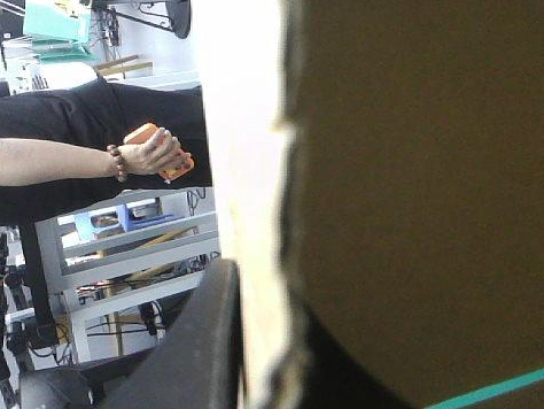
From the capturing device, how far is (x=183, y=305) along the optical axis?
7.606ft

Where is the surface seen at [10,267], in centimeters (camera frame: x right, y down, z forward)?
(-103.3, 24.7, 224.4)

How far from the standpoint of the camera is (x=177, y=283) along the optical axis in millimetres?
2076

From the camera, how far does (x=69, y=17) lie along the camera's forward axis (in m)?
3.330

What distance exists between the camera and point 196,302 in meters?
0.098

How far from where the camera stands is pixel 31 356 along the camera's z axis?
1998 mm

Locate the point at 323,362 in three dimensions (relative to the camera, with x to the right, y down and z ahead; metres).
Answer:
(0.007, 0.021, 0.081)

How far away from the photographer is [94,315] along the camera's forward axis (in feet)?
6.655

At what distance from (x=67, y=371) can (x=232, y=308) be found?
1.751 metres

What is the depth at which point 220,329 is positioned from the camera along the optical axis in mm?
89

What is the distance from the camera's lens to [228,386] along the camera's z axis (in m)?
0.078

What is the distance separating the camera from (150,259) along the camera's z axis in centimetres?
216.6

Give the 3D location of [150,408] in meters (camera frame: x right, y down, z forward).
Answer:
(-0.014, 0.024, 0.069)

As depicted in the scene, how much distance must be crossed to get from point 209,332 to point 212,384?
14 mm

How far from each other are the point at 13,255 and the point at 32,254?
1.470ft

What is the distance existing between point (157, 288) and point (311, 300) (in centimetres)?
203.3
